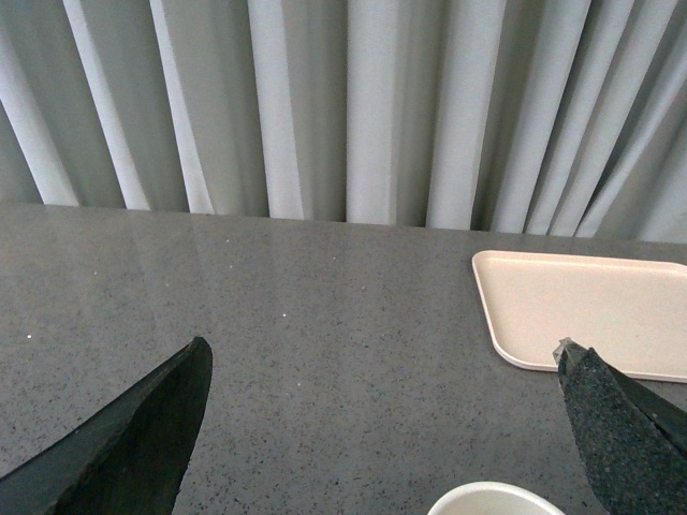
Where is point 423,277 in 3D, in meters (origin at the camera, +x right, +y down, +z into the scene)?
(0.106, 0.018, 0.560)

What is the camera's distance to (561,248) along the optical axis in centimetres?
62.9

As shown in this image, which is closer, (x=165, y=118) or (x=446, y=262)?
(x=446, y=262)

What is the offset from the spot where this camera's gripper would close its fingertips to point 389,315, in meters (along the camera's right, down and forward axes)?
(0.044, 0.038, 0.386)

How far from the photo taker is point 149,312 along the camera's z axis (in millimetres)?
491

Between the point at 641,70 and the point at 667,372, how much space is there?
13.67 inches

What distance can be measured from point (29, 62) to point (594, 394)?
79.9cm

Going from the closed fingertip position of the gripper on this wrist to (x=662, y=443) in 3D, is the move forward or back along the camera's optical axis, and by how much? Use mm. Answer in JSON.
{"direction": "back", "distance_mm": 32}

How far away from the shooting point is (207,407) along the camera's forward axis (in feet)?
1.229

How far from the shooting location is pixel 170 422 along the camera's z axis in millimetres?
80

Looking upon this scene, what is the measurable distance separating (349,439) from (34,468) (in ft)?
1.026

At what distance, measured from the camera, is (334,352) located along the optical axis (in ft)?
1.427

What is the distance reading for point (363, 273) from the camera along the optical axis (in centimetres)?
56.6

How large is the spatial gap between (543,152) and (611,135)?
8.1 cm

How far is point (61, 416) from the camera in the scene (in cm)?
36.8

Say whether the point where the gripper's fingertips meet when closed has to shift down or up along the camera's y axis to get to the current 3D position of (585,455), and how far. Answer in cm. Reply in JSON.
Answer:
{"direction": "down", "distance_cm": 1.9}

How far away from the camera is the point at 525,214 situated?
0.645 meters

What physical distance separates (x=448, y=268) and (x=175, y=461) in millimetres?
527

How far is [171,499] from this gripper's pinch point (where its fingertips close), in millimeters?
53

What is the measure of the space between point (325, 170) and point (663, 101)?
1.489 feet

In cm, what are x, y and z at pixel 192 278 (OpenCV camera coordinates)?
(-19.3, 1.9, 55.3)

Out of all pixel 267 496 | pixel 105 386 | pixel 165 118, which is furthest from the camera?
pixel 165 118

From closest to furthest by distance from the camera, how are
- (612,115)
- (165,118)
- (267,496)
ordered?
(267,496) → (612,115) → (165,118)

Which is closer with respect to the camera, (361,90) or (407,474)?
(407,474)

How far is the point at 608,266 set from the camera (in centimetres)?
58.4

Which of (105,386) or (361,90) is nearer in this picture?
(105,386)

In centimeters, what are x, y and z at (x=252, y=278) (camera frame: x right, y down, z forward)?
(-11.5, 1.9, 55.3)
